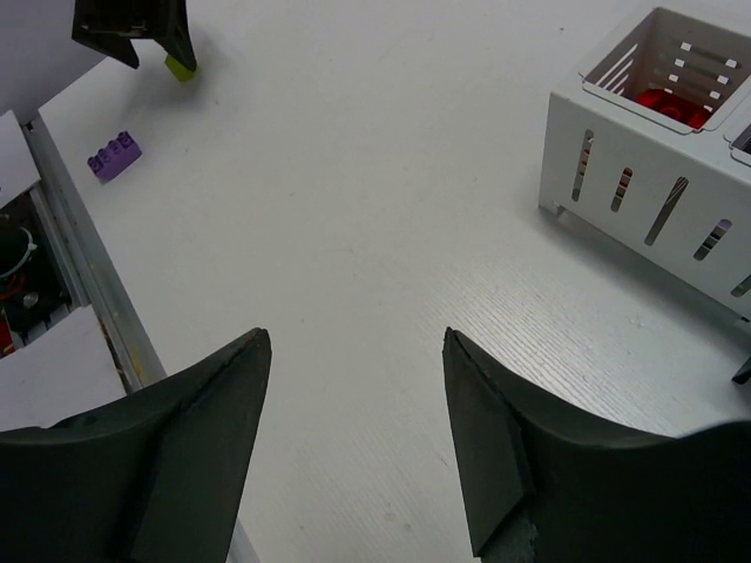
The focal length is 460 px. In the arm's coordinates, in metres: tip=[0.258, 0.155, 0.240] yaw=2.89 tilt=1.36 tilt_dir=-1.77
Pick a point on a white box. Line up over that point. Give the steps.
White box: pixel (661, 182)
Spot straight below the gripper: (441, 441)
Gap right in the picture ≈ 0.153 m
Gap up in the picture ≈ 0.130 m
Picture right, in the arm's axes = (cos(yaw), sin(yaw)) = (cos(2.89), sin(2.89)) = (-0.969, 0.249)
Picture up, in the arm's axes = (-sin(yaw), cos(yaw)) = (-0.249, -0.969)
Move = gap right × picture right + gap up × picture up = 0.153 × (-0.969, 0.249) + 0.130 × (-0.249, -0.969) = (-0.181, -0.088) m
Goal = tip + move = (0.258, 0.155) + (-0.181, -0.088) = (0.077, 0.067) m
Length of the move = √((-0.181)² + (-0.088)²) = 0.201 m
Lined up already (within 0.02 m)? 0.201 ≥ 0.02, so no
